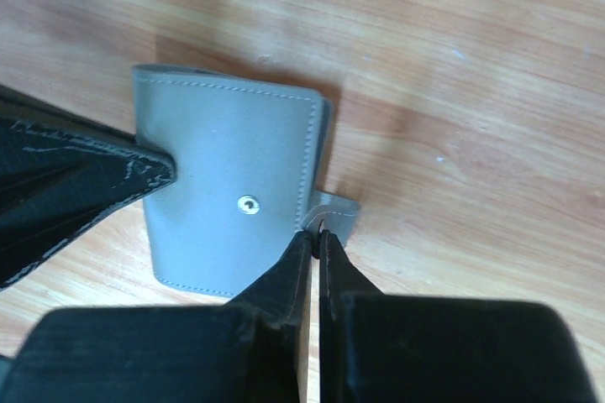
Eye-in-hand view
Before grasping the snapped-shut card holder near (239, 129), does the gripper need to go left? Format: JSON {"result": true}
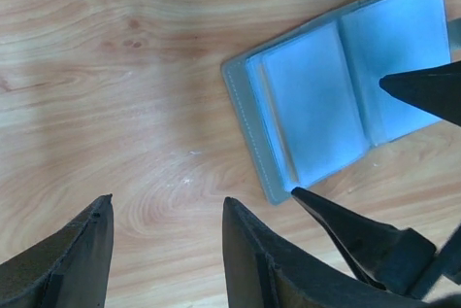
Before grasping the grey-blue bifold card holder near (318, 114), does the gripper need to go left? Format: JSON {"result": false}
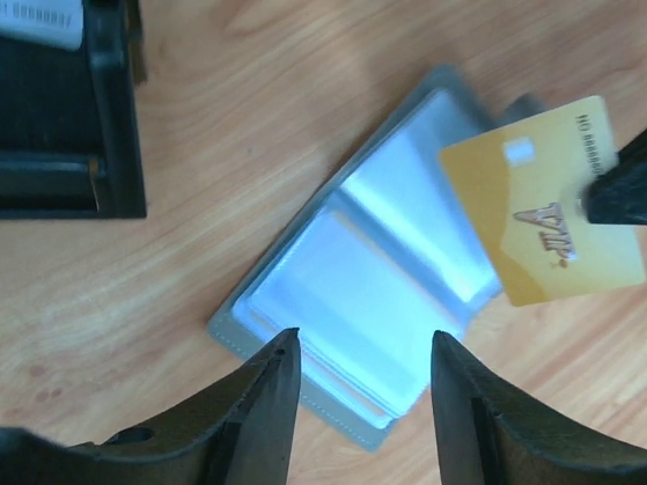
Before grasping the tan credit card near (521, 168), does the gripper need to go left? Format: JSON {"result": false}
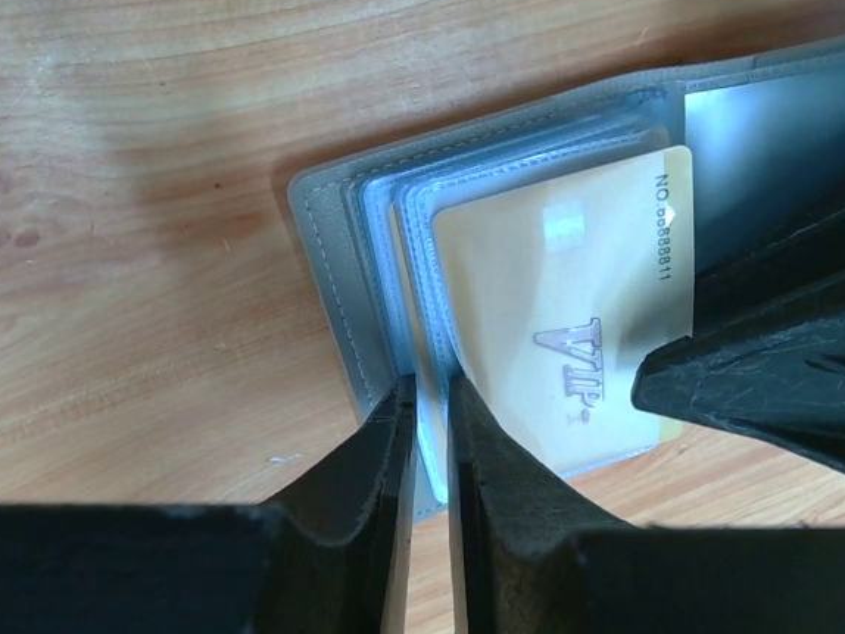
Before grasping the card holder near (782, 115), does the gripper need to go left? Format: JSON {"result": false}
